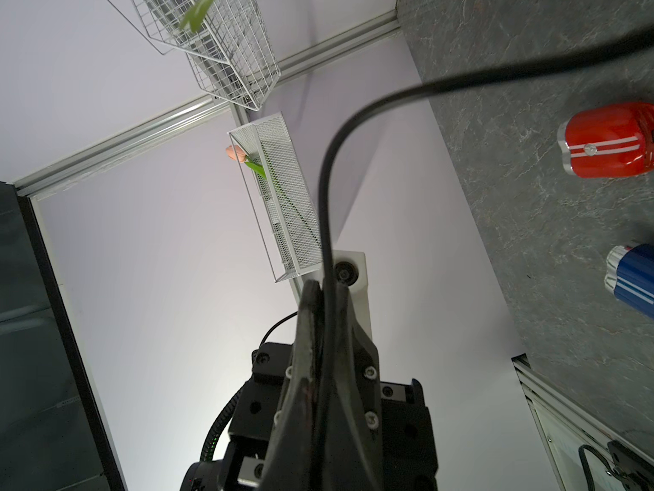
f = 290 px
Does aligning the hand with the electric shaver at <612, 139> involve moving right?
Yep.
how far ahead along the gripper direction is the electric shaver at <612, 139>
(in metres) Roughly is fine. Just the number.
0.17
